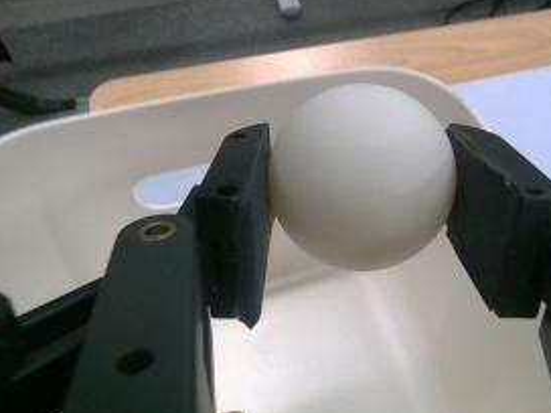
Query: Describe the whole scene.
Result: A black gripper is holding a smooth white ball between its two jaws, above a cream-coloured plastic container with a slot in its side. The container sits on a light wooden surface, with something flat and white to the right. Behind it is a dark grey area that looks like carpet.
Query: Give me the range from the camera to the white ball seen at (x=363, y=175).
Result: 9.7 centimetres.
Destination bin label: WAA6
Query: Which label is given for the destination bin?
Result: The destination bin label is WAA6.
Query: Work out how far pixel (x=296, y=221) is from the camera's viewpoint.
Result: 10.4 centimetres.
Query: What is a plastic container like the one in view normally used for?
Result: It is normally used for storing or carrying things.
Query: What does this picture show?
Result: It shows a white ball gripped between two black jaws over a pale plastic container.
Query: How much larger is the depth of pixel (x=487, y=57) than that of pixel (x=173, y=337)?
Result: 36.6 centimetres.
